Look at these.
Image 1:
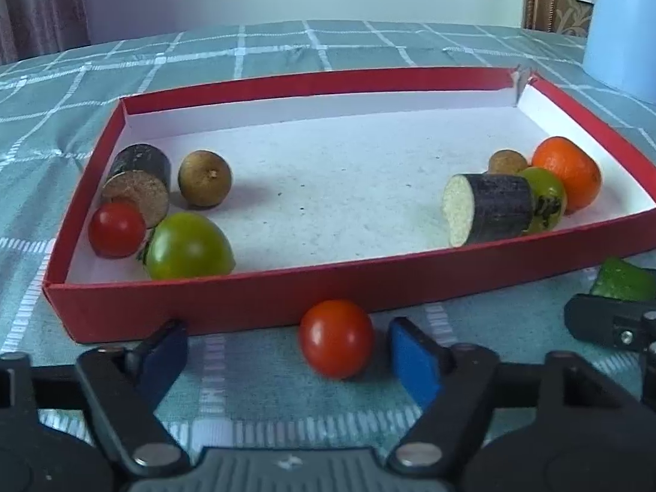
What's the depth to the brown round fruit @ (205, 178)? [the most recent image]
I'd estimate 0.221 metres.
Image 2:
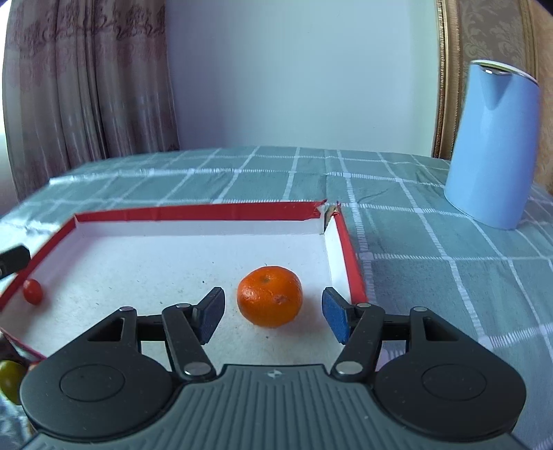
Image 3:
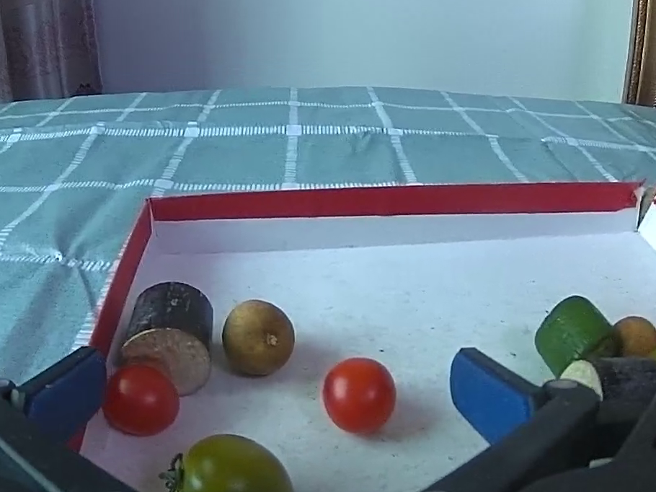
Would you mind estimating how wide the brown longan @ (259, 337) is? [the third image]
Just about 0.029 metres.
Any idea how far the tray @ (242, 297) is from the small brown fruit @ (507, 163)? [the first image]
Around 0.162 metres.
